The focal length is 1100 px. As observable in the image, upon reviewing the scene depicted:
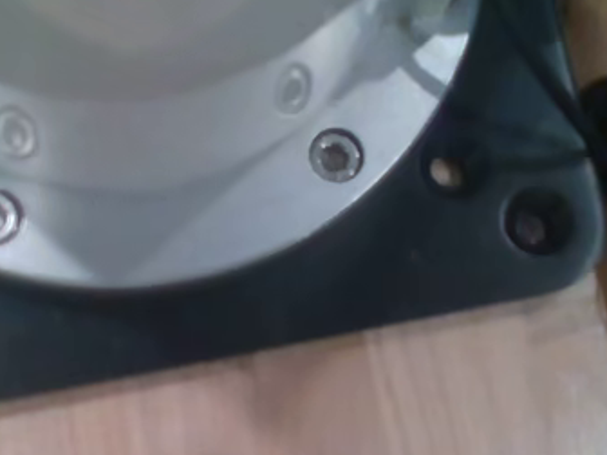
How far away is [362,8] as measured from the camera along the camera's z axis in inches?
4.00

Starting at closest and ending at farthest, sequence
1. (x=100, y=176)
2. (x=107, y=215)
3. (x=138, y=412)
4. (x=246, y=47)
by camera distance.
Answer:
(x=246, y=47) < (x=100, y=176) < (x=107, y=215) < (x=138, y=412)

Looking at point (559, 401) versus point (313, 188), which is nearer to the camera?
point (313, 188)

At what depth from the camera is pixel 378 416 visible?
0.186 metres

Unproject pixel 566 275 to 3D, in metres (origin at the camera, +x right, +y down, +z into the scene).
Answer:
(0.045, 0.008, 0.191)

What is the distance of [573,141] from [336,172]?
58mm

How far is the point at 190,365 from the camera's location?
17.0cm

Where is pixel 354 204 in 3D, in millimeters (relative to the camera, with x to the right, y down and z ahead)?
(8, -3, 172)

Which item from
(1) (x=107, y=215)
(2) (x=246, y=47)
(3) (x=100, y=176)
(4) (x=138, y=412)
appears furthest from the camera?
(4) (x=138, y=412)

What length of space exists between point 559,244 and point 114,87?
115 mm

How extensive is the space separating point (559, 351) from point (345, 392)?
38mm

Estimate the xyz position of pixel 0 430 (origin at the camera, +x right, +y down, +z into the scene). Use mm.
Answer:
(-49, 33, 176)

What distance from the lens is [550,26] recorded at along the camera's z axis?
7.68 inches

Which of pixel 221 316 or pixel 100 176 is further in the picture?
pixel 221 316

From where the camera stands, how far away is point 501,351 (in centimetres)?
19.1

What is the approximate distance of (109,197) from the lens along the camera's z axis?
0.135 m

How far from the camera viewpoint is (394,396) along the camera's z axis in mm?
187

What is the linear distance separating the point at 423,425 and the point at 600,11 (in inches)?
40.85

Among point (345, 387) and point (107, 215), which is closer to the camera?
point (107, 215)

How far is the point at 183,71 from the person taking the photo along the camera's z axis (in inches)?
3.73

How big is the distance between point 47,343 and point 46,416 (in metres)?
0.019

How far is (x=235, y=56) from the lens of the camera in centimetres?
9.5

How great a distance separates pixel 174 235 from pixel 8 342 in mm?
39
